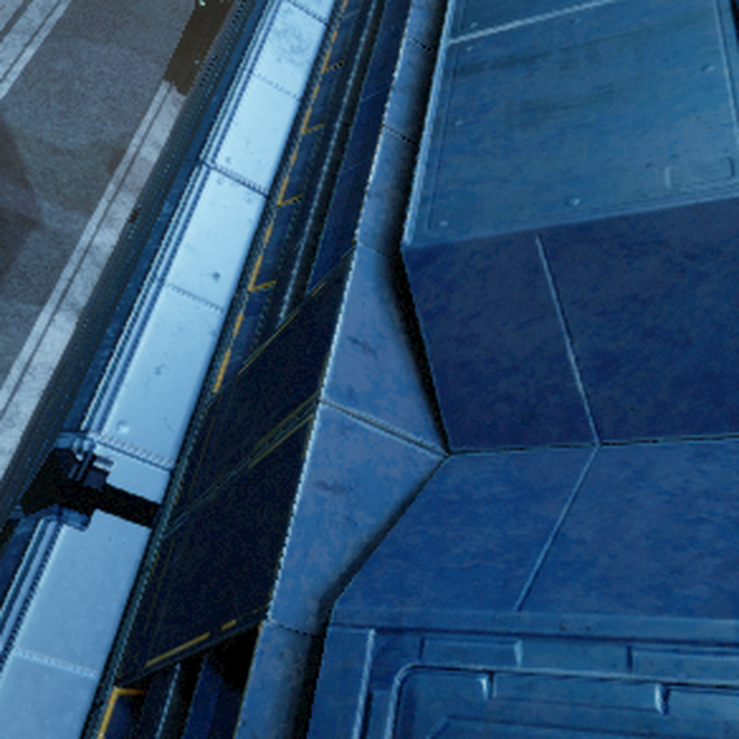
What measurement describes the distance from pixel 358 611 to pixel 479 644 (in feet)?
0.82

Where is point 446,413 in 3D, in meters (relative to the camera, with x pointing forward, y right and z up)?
(2.04, 0.19, -0.10)

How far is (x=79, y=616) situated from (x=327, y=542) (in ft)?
4.47

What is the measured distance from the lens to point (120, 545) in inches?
114

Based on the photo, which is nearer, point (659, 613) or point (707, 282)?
point (659, 613)

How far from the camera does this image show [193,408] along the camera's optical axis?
3249 mm

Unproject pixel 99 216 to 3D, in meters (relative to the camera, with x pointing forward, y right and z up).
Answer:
(17.34, -5.88, 3.38)

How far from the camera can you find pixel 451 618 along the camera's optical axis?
1515mm

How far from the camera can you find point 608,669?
1365 millimetres

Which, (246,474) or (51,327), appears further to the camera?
(51,327)

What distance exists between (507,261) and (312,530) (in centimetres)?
81

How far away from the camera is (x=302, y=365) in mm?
2166

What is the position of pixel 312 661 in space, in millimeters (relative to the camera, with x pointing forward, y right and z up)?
(1657, -114, -572)

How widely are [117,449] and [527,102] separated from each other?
74.7 inches

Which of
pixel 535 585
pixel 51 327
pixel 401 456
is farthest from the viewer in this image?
pixel 51 327

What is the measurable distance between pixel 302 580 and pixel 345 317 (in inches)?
26.5

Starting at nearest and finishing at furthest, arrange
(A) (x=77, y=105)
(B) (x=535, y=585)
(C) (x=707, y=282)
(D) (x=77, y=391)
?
(B) (x=535, y=585)
(C) (x=707, y=282)
(D) (x=77, y=391)
(A) (x=77, y=105)

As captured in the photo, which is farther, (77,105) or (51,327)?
(77,105)

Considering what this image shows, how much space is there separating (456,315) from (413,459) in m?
0.38

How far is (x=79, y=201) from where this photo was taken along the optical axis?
1725 cm

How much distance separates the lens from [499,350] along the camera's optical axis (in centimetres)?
200

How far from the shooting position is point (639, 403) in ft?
6.07

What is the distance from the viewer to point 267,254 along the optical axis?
11.1 feet
